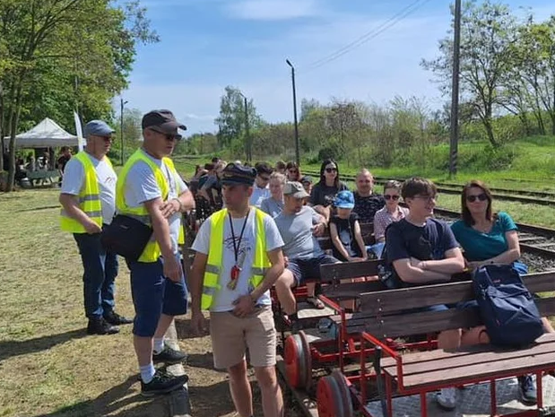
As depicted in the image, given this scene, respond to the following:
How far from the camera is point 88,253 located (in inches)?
240

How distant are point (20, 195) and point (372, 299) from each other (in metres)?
25.7

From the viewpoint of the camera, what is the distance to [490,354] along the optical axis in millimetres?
3511

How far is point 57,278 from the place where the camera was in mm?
9244

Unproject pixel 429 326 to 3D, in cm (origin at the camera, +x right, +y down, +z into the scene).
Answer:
(94, 73, 385)

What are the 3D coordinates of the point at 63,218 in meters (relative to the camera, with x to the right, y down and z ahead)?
(-2.03, 0.09, 6.08)

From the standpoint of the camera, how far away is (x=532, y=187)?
20.5 meters

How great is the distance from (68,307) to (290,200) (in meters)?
3.14

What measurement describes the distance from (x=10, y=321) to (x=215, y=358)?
4061mm

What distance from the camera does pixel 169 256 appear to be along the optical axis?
172 inches

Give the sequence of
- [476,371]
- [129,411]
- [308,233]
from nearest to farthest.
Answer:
[476,371] → [129,411] → [308,233]

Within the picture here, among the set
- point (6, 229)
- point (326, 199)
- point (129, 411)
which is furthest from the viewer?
point (6, 229)

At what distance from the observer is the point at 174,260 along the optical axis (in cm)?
440

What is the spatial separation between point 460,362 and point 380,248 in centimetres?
318

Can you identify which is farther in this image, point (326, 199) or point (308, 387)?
point (326, 199)

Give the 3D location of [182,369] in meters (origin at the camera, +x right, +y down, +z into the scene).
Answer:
(-0.81, 1.37, 5.43)

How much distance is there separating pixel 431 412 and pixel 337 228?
321cm

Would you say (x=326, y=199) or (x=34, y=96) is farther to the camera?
(x=34, y=96)

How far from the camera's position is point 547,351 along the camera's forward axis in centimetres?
349

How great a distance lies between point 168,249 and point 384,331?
62.0 inches

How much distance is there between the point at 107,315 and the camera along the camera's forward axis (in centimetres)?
674

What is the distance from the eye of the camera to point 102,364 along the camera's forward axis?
5.60m

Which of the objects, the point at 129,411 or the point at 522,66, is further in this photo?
the point at 522,66
